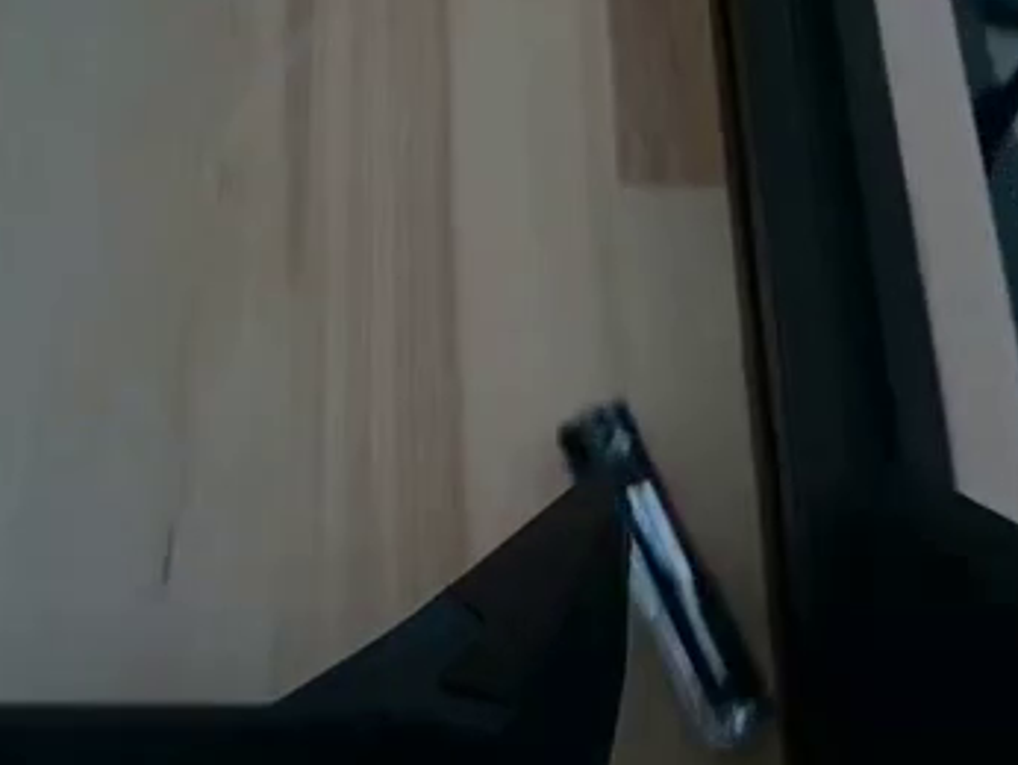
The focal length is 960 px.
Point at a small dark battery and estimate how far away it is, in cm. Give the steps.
Pixel: (681, 607)
Endpoints: (588, 414), (747, 742)
Span in the image = sqrt((747 - 588)**2 + (742 - 414)**2) = 365 px
Actual span ~ 4.5 cm
Depth = focal length * actual span / span in the image = 960 * 4.5 / 365 = 11.8 cm
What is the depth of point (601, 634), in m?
0.082
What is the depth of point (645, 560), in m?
0.119
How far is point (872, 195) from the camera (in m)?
0.127
